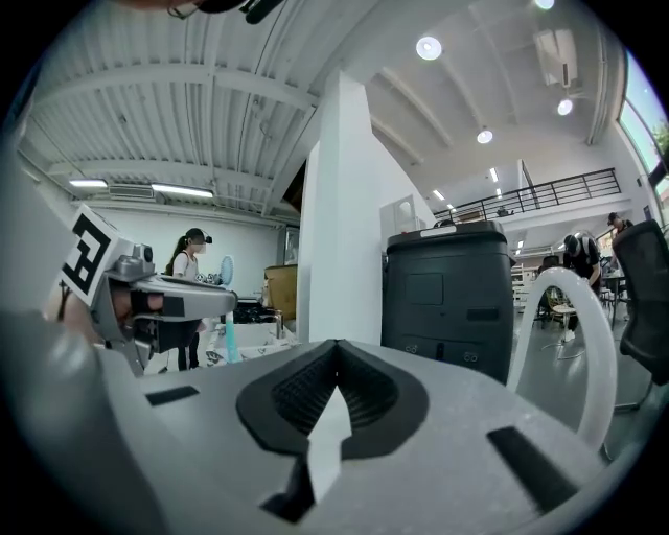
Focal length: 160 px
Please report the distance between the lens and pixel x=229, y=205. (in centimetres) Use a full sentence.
The depth of pixel x=229, y=205 is 336.9 cm.
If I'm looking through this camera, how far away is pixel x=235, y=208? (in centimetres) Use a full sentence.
The distance from the camera to pixel x=235, y=208 is 347.5 cm.
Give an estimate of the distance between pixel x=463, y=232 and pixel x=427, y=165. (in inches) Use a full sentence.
The actual distance between pixel x=463, y=232 and pixel x=427, y=165 is close to 261.0 in.
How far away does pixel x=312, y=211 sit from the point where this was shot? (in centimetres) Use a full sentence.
Pixel x=312, y=211 appears at a camera distance of 160.8 cm.
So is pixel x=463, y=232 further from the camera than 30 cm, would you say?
Yep
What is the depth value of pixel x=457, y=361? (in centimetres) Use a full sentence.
In camera coordinates, pixel x=457, y=361 has a depth of 44.7 cm.
